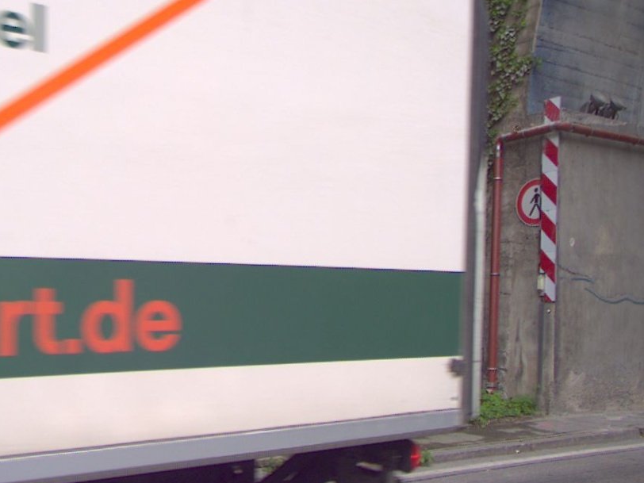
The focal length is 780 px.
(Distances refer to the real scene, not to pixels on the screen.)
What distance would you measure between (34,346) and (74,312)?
0.14 meters

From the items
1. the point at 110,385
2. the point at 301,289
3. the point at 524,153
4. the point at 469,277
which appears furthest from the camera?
the point at 524,153

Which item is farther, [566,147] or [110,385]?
[566,147]

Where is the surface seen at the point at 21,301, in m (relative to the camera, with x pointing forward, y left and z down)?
(1.87, 0.76, 0.14)

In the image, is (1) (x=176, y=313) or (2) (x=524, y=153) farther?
(2) (x=524, y=153)

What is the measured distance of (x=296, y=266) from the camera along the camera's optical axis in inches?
98.4

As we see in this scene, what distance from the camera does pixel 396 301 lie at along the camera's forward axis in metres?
2.80

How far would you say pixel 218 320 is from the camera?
227 centimetres

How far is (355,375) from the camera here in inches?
104

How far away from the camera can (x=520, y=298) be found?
127 inches

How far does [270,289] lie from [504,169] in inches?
47.0

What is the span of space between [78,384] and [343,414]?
967mm

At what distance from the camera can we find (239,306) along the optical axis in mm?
2352

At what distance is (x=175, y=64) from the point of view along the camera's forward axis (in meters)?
2.18

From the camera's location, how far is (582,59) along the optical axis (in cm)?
354

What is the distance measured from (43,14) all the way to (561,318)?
7.73 feet

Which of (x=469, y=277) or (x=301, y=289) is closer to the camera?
(x=301, y=289)

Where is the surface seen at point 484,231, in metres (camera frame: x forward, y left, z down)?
(3.11, -0.58, -0.03)

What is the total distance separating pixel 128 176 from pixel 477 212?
1.44 metres

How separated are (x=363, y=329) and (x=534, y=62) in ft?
4.25

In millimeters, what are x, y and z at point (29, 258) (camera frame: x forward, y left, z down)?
(1886, 740, 37)

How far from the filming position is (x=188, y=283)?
2212mm

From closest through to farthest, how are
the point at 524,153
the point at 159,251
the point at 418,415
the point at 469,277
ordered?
the point at 159,251
the point at 418,415
the point at 469,277
the point at 524,153
